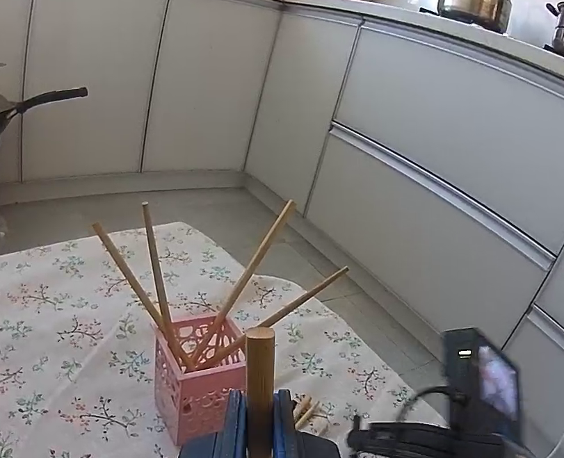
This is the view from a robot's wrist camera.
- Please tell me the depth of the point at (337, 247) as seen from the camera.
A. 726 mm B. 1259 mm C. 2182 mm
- B
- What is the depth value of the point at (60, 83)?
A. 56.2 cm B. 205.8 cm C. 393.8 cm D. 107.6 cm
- D
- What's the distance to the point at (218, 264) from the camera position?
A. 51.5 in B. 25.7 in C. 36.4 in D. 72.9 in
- B
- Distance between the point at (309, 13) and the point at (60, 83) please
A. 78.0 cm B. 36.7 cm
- A
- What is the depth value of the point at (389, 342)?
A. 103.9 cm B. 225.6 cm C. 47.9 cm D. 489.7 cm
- A
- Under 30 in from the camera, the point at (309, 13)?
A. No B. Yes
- A
